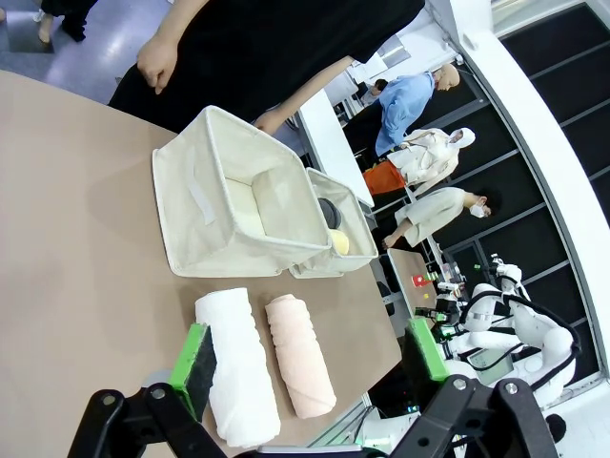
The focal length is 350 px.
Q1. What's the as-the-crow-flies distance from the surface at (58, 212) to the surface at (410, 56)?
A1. approximately 395.3 cm

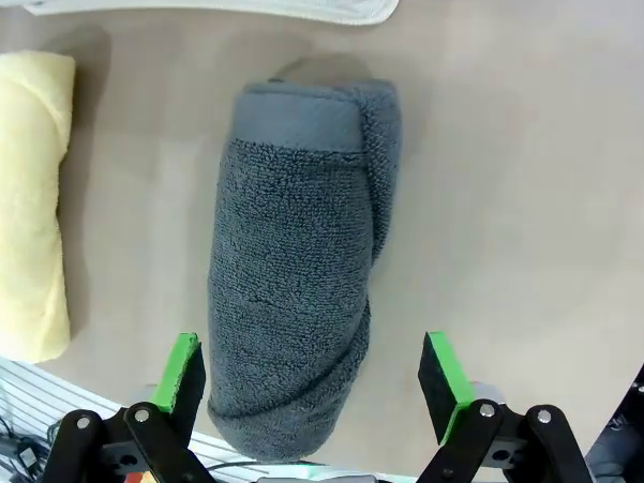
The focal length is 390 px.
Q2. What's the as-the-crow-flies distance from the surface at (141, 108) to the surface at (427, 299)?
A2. approximately 21.7 cm

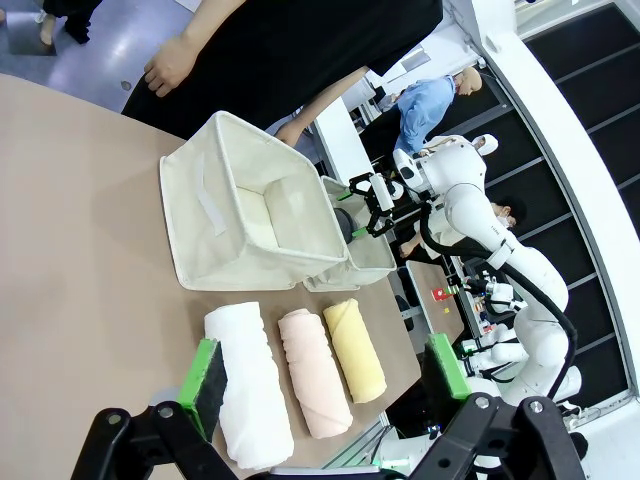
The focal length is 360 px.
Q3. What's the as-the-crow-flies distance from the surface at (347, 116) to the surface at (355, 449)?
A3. approximately 160.1 cm

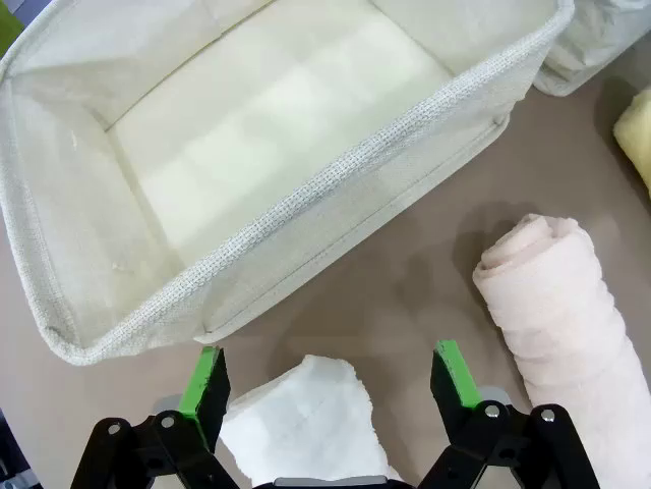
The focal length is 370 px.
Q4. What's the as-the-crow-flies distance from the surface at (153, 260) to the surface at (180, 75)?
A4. approximately 15.7 cm

